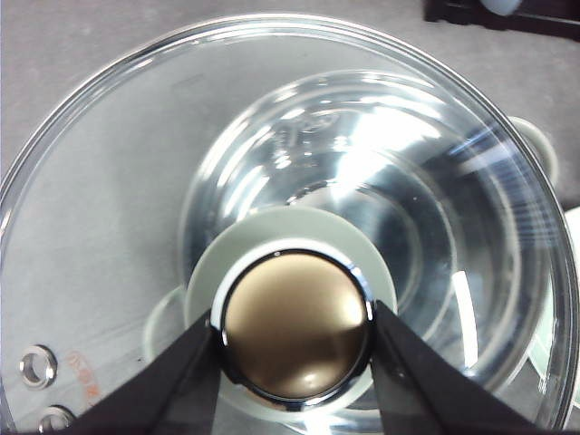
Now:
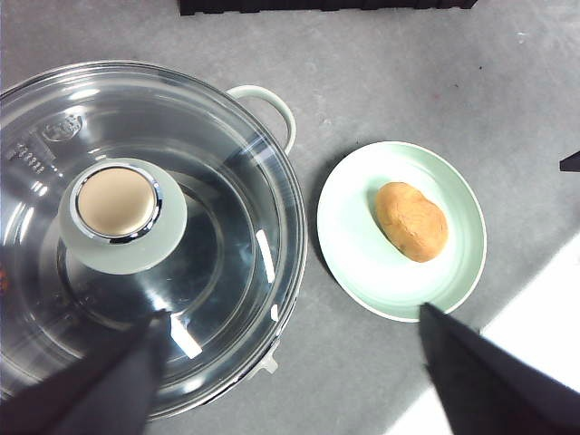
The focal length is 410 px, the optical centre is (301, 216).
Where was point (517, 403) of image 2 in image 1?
on the gripper
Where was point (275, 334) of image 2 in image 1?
hidden
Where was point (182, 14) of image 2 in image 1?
[425, 19]
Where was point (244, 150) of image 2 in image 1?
[492, 187]
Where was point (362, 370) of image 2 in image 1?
out of view
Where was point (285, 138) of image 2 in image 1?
hidden
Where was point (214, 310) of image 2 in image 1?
hidden
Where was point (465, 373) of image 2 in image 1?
on the gripper
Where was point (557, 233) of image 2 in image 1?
out of view
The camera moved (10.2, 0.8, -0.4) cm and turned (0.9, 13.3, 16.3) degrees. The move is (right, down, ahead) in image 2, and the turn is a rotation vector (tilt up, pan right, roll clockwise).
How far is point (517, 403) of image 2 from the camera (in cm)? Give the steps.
Same point in image 1: it moves with the camera, so can't triangulate
Depth by eye ≈ 7.6 cm
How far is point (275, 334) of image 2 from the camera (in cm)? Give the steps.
Same point in image 1: hidden, so can't triangulate
Depth by eye ≈ 28.6 cm
